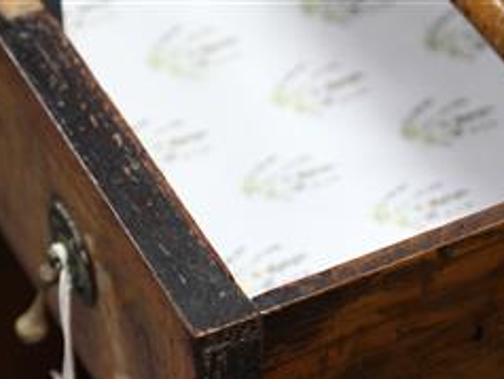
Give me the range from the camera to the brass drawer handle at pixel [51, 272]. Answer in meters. Roughly 1.164 m
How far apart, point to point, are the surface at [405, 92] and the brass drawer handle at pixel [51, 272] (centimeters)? Roughly 14.8 cm
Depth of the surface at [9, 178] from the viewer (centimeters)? Roughly 121.1 cm
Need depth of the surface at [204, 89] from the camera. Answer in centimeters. Roughly 121.8 cm
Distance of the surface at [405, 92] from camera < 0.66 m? No
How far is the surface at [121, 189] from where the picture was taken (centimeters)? Roughly 109.7 cm
